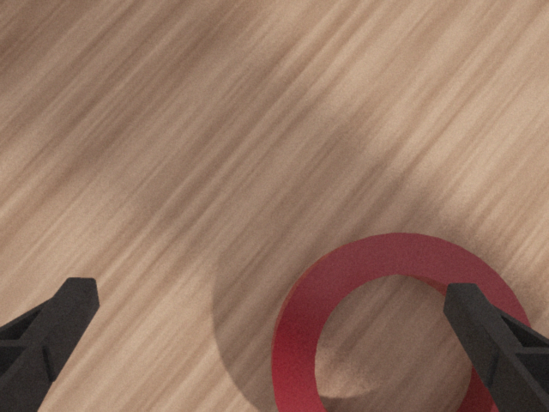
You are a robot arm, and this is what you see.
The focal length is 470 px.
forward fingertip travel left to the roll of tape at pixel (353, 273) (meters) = 0.056
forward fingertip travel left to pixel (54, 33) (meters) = 0.132
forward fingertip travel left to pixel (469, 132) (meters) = 0.113
